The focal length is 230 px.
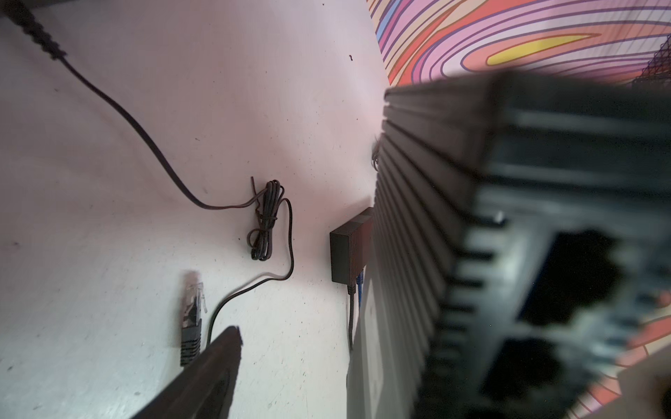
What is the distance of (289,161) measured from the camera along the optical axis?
228 mm

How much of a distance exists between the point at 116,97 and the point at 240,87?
0.254 ft

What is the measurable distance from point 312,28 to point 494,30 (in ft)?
1.115

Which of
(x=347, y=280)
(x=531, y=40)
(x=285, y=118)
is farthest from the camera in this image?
(x=531, y=40)

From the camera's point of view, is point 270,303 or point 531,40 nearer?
point 270,303

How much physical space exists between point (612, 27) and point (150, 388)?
66.8 cm

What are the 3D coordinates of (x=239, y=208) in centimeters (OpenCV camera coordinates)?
(-7.6, 0.2, 18.1)

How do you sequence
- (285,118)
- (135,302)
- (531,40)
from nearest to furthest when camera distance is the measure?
1. (135,302)
2. (285,118)
3. (531,40)

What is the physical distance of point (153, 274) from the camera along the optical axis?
0.133 m

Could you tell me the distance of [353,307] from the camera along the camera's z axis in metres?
0.376

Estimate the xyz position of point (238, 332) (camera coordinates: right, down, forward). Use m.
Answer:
(-0.039, 0.046, 0.091)

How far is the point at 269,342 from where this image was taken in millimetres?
222

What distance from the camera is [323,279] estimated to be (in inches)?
11.86

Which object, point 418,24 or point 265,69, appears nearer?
point 265,69

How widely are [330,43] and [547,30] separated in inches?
14.53

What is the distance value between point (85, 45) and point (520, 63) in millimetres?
583

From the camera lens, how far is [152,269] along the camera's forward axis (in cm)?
13.2

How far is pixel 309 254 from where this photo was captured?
10.60 inches

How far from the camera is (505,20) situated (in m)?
0.376

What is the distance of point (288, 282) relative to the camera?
9.44 inches

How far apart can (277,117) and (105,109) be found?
0.387ft

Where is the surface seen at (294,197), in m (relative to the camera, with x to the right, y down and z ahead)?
(-0.044, -0.008, 0.238)
